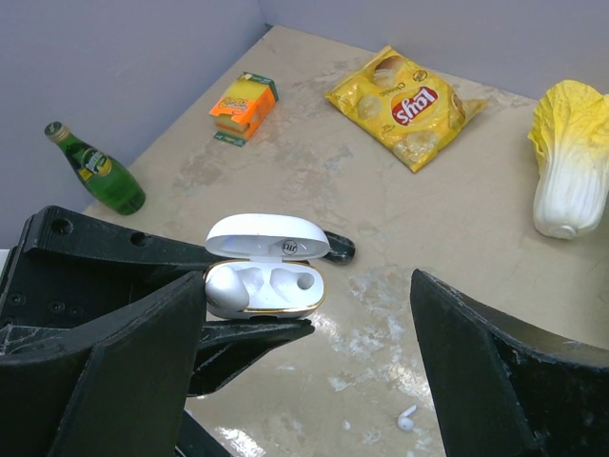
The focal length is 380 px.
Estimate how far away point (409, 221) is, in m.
0.556
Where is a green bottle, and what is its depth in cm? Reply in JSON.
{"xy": [108, 181], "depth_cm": 58.4}
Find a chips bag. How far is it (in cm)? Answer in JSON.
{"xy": [409, 109], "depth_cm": 62.7}
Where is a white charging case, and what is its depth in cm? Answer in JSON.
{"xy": [265, 247], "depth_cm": 15.9}
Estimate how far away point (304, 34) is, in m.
0.816
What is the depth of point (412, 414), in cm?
43.5
